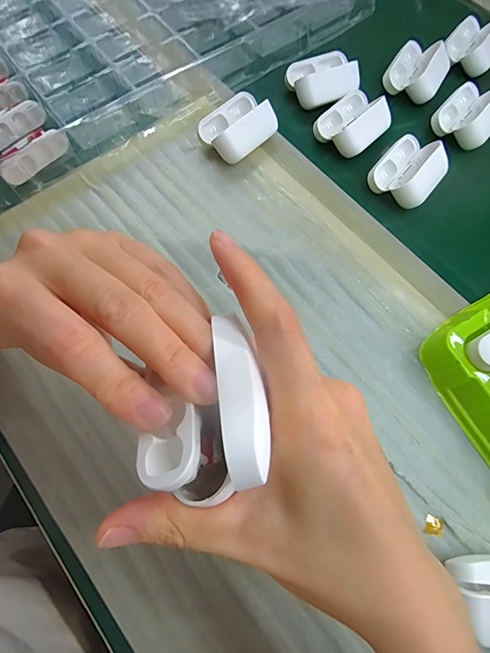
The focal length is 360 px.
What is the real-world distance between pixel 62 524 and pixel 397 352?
0.261 meters

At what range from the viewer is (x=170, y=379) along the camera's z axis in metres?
0.119

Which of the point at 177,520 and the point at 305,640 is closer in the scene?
the point at 177,520

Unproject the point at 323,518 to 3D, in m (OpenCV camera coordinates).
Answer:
(0.025, 0.062, 0.116)

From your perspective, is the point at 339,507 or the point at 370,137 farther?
the point at 370,137

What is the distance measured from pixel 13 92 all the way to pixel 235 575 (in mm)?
447

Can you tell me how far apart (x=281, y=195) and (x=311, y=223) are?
3.8cm

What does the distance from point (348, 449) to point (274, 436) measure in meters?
0.025

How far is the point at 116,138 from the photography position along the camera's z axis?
0.345 metres

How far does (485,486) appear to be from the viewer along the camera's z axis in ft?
0.793

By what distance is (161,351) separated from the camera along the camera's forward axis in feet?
0.388

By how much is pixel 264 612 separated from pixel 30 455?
184mm

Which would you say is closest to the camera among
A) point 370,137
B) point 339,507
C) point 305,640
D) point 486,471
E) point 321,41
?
point 339,507

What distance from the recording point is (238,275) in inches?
4.95

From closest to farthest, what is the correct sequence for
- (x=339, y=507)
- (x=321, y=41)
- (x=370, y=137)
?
(x=339, y=507) < (x=370, y=137) < (x=321, y=41)

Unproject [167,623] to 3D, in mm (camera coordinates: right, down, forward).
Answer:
(-45, 175, 213)

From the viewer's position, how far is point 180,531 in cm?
11.8

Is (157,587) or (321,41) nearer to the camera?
(157,587)

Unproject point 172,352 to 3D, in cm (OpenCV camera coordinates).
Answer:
(-2.4, 0.9, 12.0)

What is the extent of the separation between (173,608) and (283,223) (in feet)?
0.918

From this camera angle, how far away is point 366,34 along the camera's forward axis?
17.62 inches

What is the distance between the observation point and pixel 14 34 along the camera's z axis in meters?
0.390

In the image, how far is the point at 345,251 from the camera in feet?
0.988
